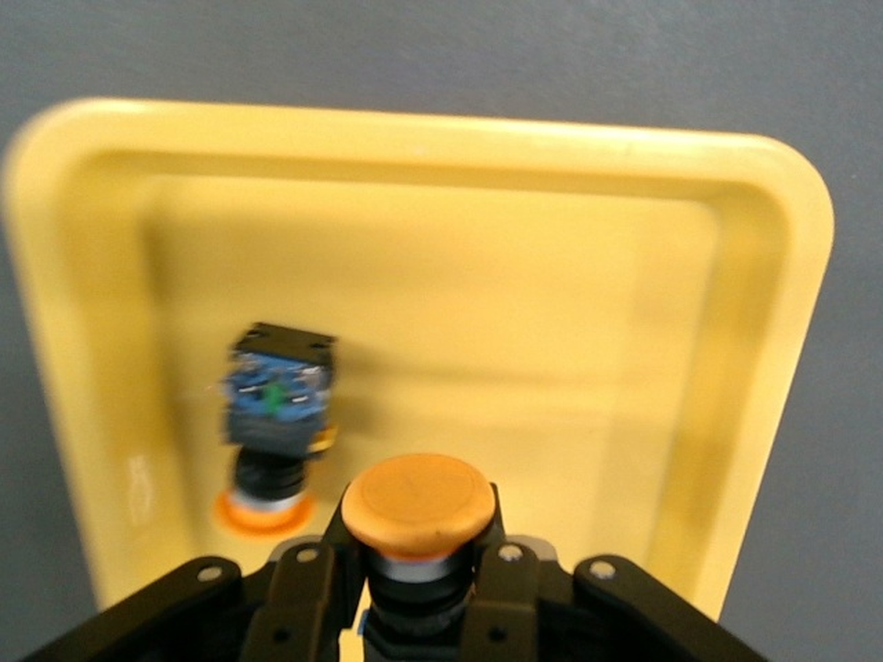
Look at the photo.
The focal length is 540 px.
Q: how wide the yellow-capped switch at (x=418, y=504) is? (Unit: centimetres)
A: 3.7
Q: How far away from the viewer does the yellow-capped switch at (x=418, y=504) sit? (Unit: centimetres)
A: 12.8
